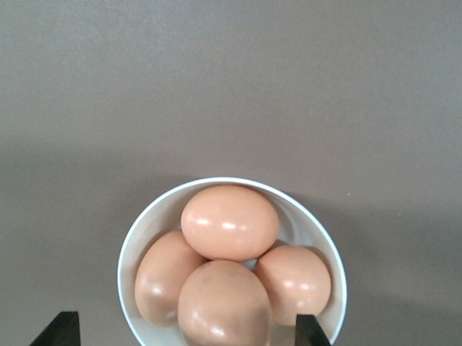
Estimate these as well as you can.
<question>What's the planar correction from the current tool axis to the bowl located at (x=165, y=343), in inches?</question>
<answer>Move 0.7 in left and 1.4 in down.</answer>
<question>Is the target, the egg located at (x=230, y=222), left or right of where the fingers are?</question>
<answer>I'm going with right.</answer>
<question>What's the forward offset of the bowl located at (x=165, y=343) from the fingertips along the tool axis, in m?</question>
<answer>Looks like 0.043 m.</answer>
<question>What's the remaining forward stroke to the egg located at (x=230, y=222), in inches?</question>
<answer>About 1.0 in.</answer>
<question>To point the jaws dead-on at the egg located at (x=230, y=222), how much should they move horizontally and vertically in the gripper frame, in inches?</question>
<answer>It's 0.7 in right and 1.6 in up.</answer>
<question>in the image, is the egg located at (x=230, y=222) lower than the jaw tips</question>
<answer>No.</answer>
